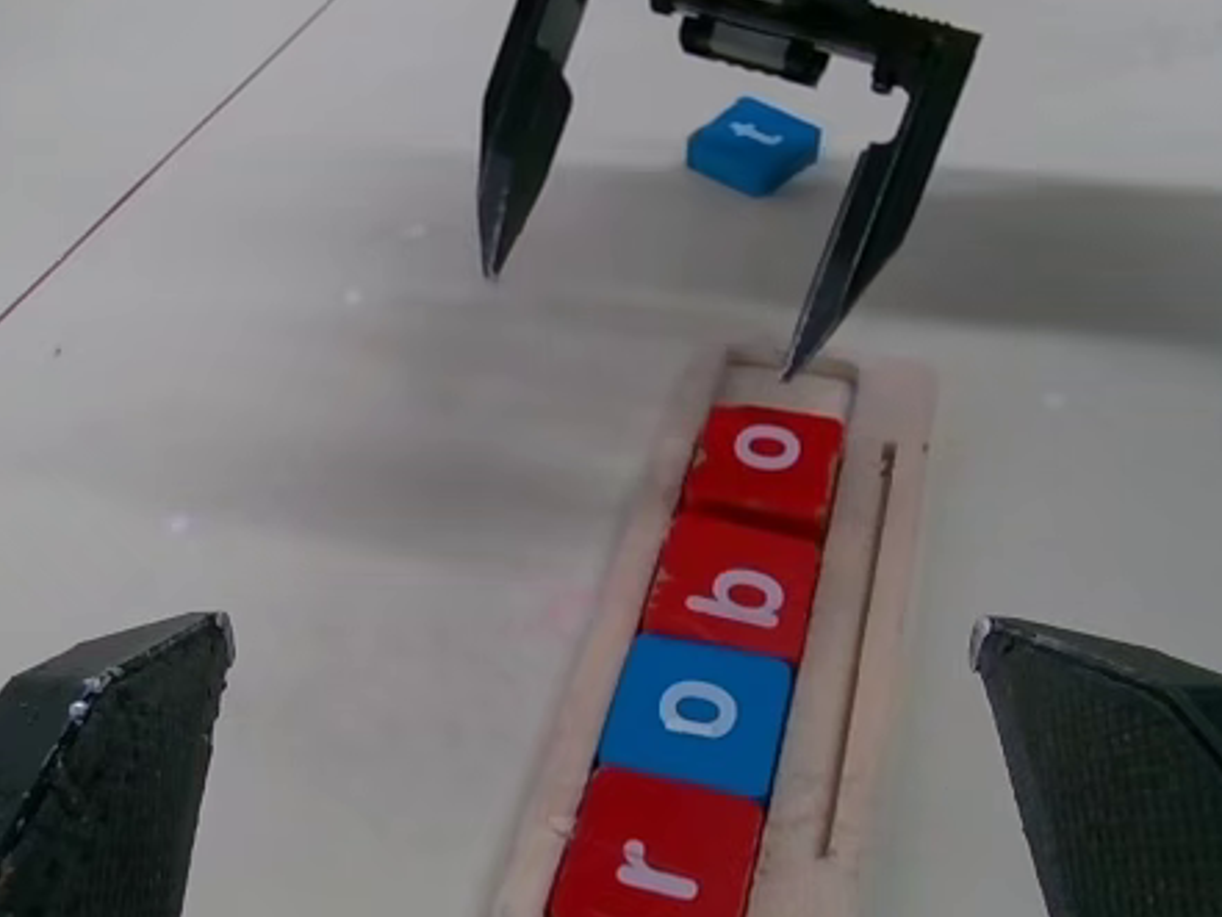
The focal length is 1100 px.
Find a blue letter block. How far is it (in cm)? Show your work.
Pixel: (752, 142)
Endpoints: (704, 125), (802, 169)
Span in pixels = √((802 - 704)² + (169 - 125)²) = 107 px
Actual span ≈ 3.2 cm
Distance from the camera = focal length · actual span / span in pixels = 1100 · 3.2 / 107 = 32.9 cm
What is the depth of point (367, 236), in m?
0.301
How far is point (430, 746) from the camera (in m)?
0.198
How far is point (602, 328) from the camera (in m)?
0.269
